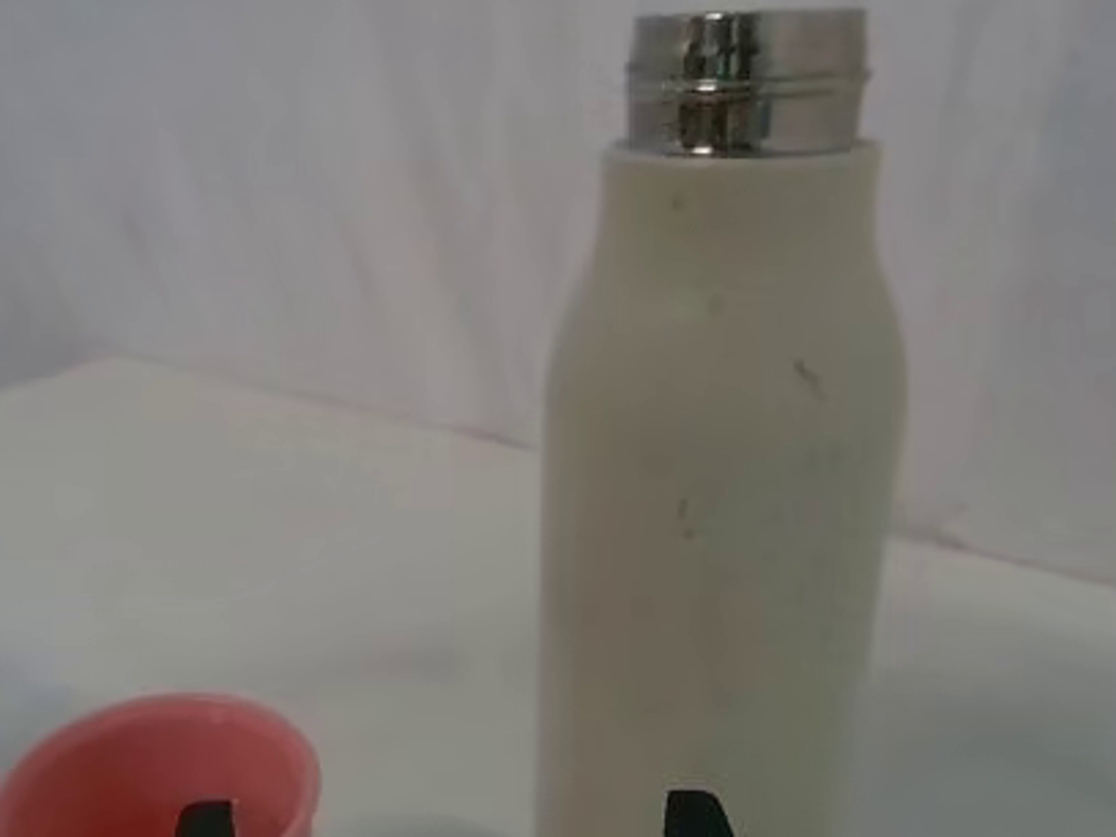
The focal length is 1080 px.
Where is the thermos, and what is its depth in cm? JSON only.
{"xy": [720, 523], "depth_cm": 17.2}
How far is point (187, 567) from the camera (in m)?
0.498
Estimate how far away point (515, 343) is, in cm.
58.1
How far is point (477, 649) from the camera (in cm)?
42.2
